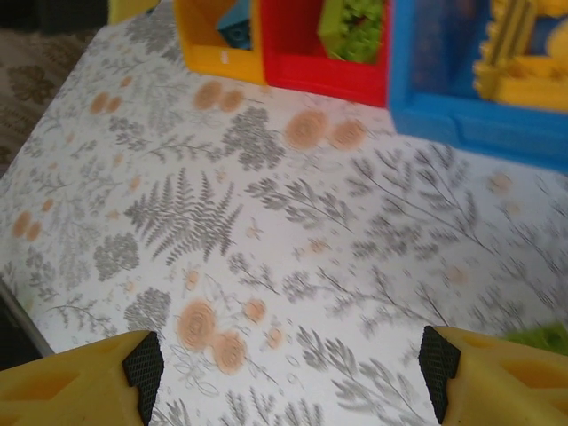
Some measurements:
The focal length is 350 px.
Operator: The yellow bin at (208,55) or the blue bin at (435,102): which is closer to the fingertips of the gripper?
a. the blue bin
b. the yellow bin
Robot: a.
Operator: in this photo, which way does the small red plastic bin at (296,62) have to slide to end up at the yellow bin at (208,55): right or left?
a. left
b. right
Robot: a.
Operator: Avoiding the small red plastic bin at (296,62): gripper up or down in frame?
a. up
b. down
Robot: b.
